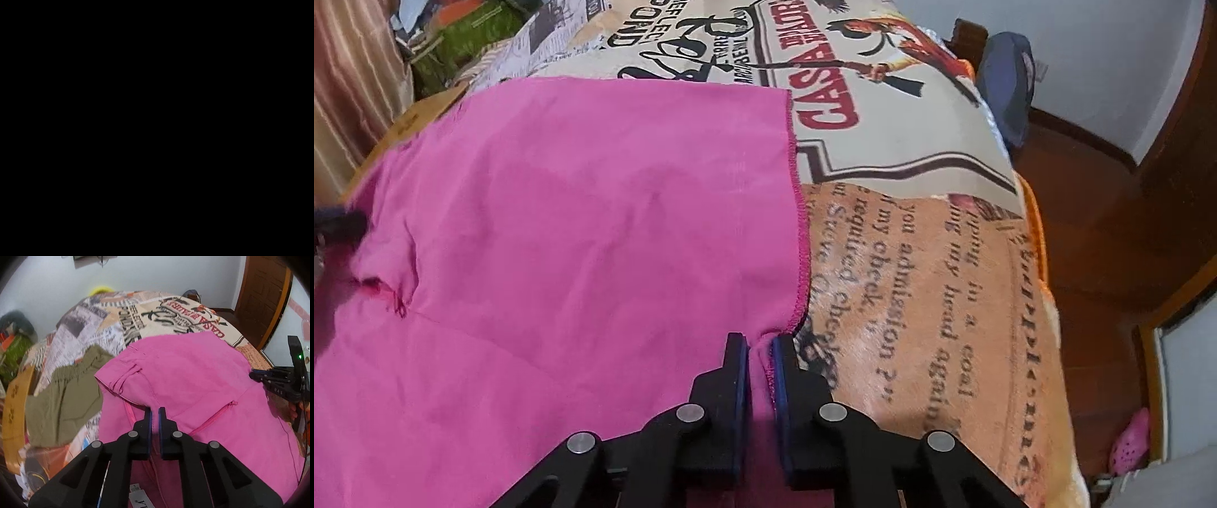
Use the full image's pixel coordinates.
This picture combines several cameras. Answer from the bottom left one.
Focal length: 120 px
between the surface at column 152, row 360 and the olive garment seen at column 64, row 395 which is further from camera olive garment seen at column 64, row 395
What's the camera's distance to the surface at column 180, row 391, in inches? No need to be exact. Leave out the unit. 5
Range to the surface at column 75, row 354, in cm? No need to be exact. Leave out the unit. 31
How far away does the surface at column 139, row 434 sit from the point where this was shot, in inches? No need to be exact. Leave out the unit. 3
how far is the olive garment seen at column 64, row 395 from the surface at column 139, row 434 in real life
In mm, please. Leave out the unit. 259
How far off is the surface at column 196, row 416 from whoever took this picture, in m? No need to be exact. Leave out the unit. 0.12
